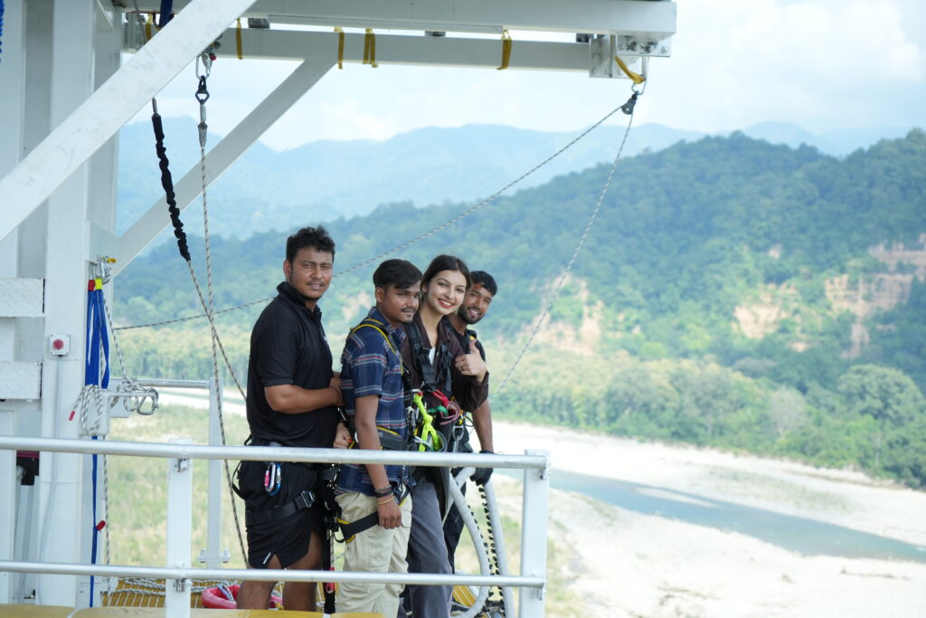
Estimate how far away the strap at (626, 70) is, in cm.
910.0
